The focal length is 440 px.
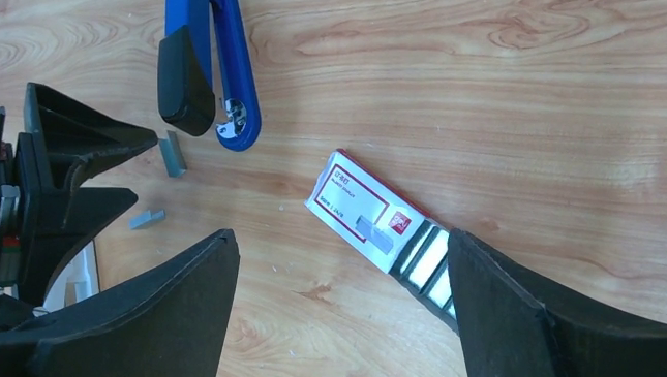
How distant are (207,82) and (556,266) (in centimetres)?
22.3

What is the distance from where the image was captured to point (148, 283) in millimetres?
98

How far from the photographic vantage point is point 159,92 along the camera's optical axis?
0.27 metres

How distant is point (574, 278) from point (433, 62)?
132 millimetres

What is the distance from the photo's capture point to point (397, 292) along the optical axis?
0.813 feet

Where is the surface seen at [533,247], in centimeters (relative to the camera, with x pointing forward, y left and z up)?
(21.2, -9.7, -2.8)

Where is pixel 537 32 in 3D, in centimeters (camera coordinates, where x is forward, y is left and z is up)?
(21.7, -10.1, 7.8)

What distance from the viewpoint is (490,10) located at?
23.0 cm

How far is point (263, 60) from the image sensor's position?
0.31 meters

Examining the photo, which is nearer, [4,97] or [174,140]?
[174,140]

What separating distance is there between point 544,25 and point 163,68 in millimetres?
217

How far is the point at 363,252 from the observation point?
247 mm

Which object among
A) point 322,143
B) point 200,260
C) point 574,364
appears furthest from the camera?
point 322,143

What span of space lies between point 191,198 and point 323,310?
0.14 metres

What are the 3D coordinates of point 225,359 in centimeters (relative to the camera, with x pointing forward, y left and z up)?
(31.1, 7.5, -12.0)

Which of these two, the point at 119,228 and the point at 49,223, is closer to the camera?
the point at 49,223

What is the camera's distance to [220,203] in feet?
1.06

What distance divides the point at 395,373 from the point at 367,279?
5.4cm

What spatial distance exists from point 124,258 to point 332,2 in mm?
268

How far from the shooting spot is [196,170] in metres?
0.34

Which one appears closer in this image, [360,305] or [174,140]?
[360,305]

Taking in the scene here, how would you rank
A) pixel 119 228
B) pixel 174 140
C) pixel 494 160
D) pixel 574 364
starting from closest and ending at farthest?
pixel 574 364 < pixel 494 160 < pixel 174 140 < pixel 119 228

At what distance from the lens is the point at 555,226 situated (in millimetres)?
208
